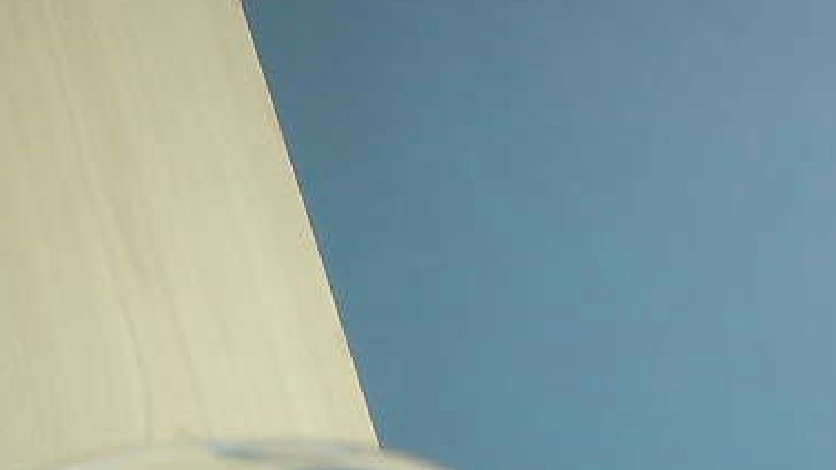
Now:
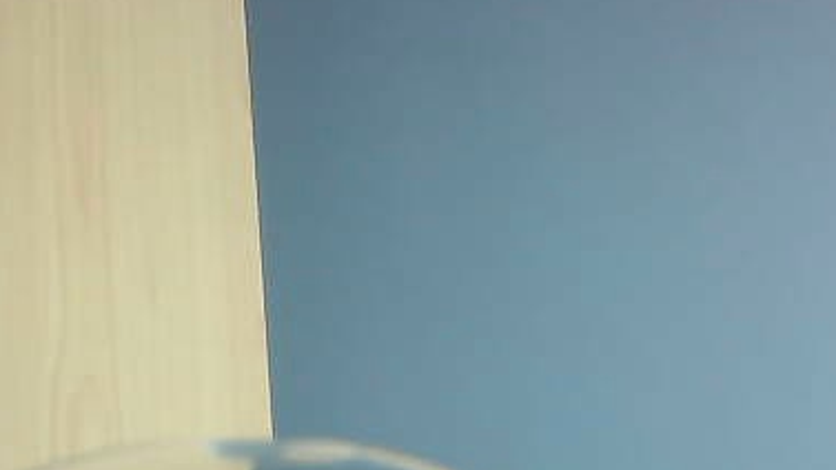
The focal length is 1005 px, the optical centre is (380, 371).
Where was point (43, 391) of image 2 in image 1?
[138, 452]
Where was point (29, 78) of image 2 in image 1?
[57, 163]
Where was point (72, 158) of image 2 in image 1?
[115, 227]
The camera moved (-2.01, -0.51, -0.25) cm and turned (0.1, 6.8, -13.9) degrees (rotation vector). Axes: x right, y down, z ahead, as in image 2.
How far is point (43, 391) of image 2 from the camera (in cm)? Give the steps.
In image 1: (138, 452)
Lens distortion: small
Corrected for the turn = (138, 452) rotated by (-0.1, -6.8, 13.9) degrees = (-5, 379)
Disparity in x = -5 − 43 = -48 px
Pixels from centre = -5 − 380 = -385 px
Depth = (focal length × move right − pixels from centre × move ahead) / disparity = (1005 × (-2.01) − (-385) × (-0.25)) / (-48) = (-2020.05 − 96.25) / (-48) = -2116.3 / (-48) = 44.1 cm
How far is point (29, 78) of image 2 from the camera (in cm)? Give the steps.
In image 1: (57, 163)
Lens distortion: small
Corrected for the turn = (57, 163) rotated by (-0.1, -6.8, 13.9) degrees = (-16, 66)
Disparity in x = -16 − 29 = -45 px
Pixels from centre = -16 − 380 = -396 px
Depth = (focal length × move right − pixels from centre × move ahead) / disparity = (1005 × (-2.01) − (-396) × (-0.25)) / (-45) = (-2020.05 − 99) / (-45) = -2119.05 / (-45) = 47.1 cm
